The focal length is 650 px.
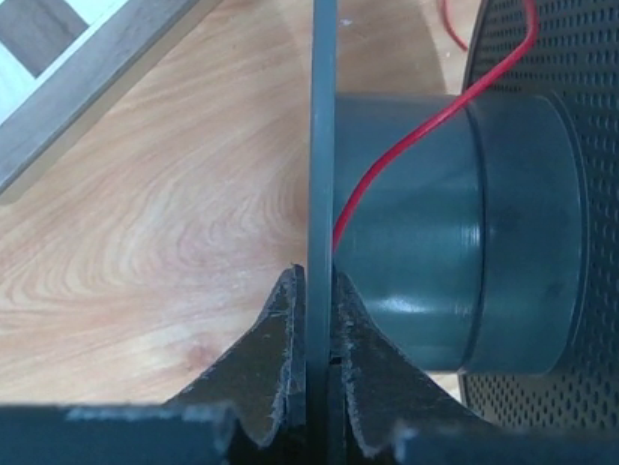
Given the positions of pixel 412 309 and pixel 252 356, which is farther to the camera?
pixel 412 309

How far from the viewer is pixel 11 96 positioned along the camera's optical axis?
10.13 inches

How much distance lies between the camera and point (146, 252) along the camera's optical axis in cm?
28.9

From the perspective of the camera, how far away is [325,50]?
0.100 metres

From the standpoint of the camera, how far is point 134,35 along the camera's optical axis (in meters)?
0.255

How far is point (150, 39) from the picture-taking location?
0.840 feet

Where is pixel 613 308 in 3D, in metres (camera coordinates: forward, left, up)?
(0.132, -0.063, -0.016)

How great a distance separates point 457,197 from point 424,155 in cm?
1.3

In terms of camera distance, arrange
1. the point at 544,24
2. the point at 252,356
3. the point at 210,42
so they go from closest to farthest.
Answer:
the point at 252,356 → the point at 544,24 → the point at 210,42

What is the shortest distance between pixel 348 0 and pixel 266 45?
4.1 centimetres

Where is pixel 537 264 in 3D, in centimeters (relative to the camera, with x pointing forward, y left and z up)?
(14.9, -5.3, -0.7)

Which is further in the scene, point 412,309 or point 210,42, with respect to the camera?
point 210,42

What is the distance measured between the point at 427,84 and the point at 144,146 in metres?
0.128

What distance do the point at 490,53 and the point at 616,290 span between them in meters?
0.112

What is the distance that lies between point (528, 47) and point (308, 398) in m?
0.136

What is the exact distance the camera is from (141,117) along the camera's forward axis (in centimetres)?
28.4

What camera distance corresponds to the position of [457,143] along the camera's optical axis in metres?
0.157

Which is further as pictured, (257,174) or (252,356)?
(257,174)

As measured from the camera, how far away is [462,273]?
0.500 ft

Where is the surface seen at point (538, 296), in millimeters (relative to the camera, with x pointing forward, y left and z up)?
(150, -53, -15)

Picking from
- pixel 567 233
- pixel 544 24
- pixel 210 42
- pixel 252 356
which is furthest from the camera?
pixel 210 42

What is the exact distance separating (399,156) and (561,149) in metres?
0.039

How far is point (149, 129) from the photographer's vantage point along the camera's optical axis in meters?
0.284
